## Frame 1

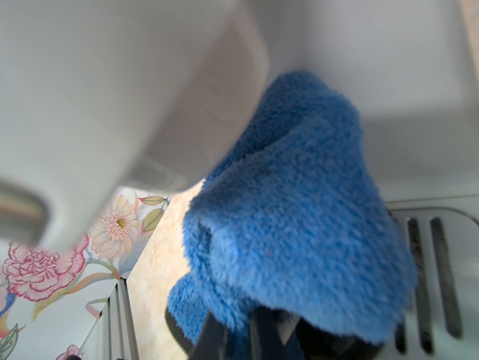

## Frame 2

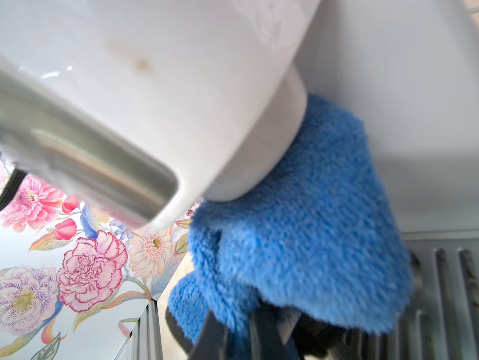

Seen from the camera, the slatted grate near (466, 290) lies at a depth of 4.0 inches.
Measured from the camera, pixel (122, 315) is 19.2 inches away.
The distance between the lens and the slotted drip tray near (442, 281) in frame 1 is 4.0 inches.
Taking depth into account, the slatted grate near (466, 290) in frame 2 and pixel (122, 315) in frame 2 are 23.8 inches apart.
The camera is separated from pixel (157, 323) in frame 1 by 11.1 inches.
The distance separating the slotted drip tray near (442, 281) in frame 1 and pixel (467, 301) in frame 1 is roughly 0.4 inches.
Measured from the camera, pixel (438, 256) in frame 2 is 4.5 inches away.
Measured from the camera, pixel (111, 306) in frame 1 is 17.4 inches away.
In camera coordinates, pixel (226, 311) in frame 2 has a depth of 2.5 inches.
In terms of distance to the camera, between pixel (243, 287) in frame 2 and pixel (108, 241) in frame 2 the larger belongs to pixel (108, 241) in frame 2.
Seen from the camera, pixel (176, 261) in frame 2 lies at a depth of 21.1 inches.
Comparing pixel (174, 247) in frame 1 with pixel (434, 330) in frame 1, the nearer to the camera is pixel (434, 330) in frame 1.
